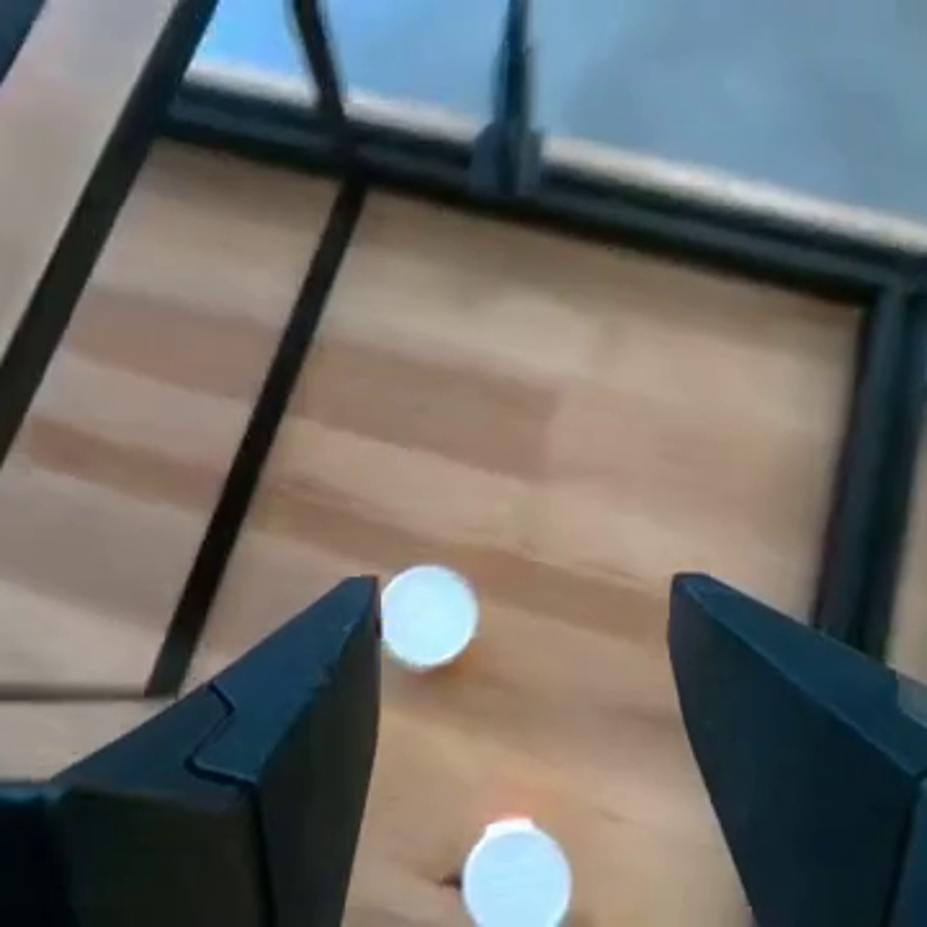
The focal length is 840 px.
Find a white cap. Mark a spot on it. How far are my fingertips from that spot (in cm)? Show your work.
Where the fingertips would meet: pixel (539, 607), depth ≈ 10.9 cm
White cap: pixel (513, 879), depth ≈ 20.5 cm
Forward = object depth - fingertip depth = 20.5 - 10.9 = 9.6 cm
Right of the fingertips ≈ 0.3 cm
Down from the fingertips ≈ 8.4 cm
Total distance = √(forward² + right² + down²) = √(9.6² + 0.3² + 8.4²) = 12.8 cm
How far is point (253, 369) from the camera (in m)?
0.312
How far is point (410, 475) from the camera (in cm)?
29.9
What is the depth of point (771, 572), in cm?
28.5
